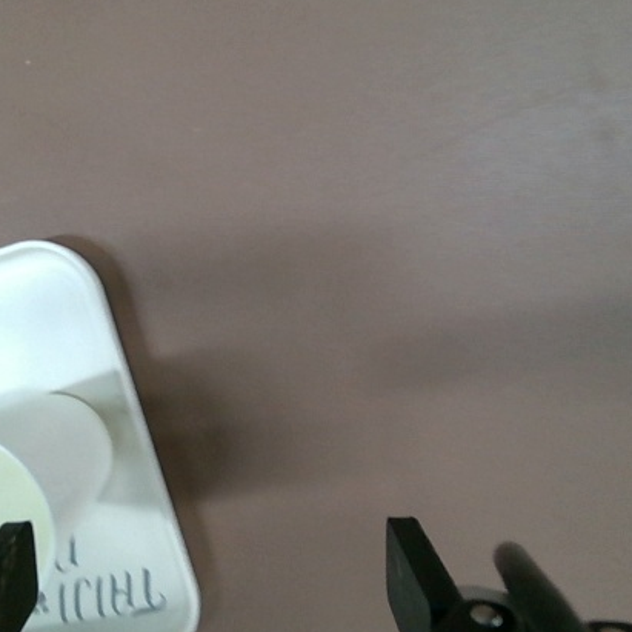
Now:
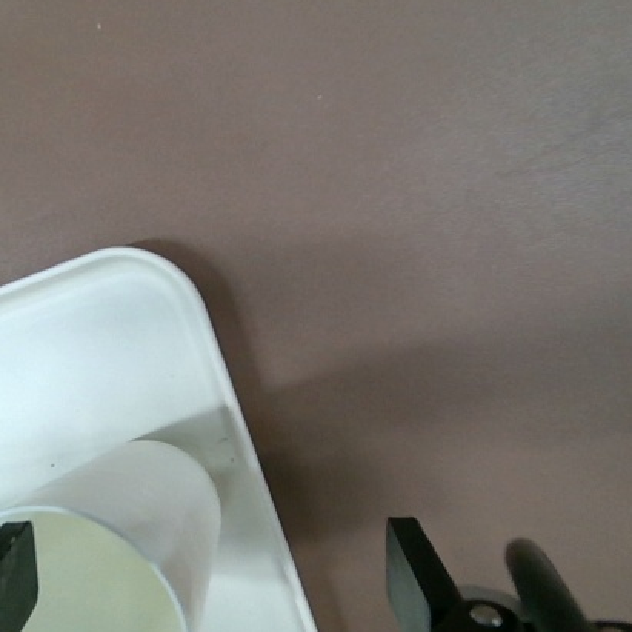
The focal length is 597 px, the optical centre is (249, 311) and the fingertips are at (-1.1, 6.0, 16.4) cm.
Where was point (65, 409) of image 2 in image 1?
out of view
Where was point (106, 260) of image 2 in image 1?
[27, 250]
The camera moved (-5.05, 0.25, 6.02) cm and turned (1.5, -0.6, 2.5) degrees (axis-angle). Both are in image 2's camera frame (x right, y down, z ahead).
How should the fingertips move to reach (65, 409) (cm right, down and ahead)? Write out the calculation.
Same point in image 1: out of view, so can't triangulate
Depth ≈ 24.5 cm
Right of the camera = (x − centre x) × depth / focal length = (65 − 249) × 24.5 / 597 = -7.6 cm
Down from the camera = (y − centre y) × depth / focal length = (409 − 311) × 24.5 / 597 = 4.0 cm
Offset = (right, down, depth) − fingertips = (-7.6, 4.0, 24.5) − (-1.1, 6.0, 16.4) = (-6.5, -2.0, 8.1) cm
Would closing now pinch that exact spot? no
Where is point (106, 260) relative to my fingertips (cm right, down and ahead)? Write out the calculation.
Same point in image 1: (27, 250)
Lens distortion: small
Corrected for the turn = (27, 250) rotated by (-1.5, 0.6, -2.5) degrees = (32, 275)
Disparity in x = 32 − 106 = -74 px
Pixels from centre = 32 − 249 = -217 px
Depth = (focal length × move right − pixels from centre × move ahead) / disparity = (597 × (-5.05) − (-217) × 6.02) / (-74) = (-3014.85 − (-1306.34)) / (-74) = -1708.51 / (-74) = 23.1 cm
Right of the camera = (x − centre x) × depth / focal length = (106 − 249) × 23.1 / 597 = -5.5 cm
Down from the camera = (y − centre y) × depth / focal length = (260 − 311) × 23.1 / 597 = -2.0 cm
Offset = (right, down, depth) − fingertips = (-5.5, -2.0, 23.1) − (-1.1, 6.0, 16.4) = (-4.4, -8.0, 6.7) cm
Would closing now pinch that exact spot? no
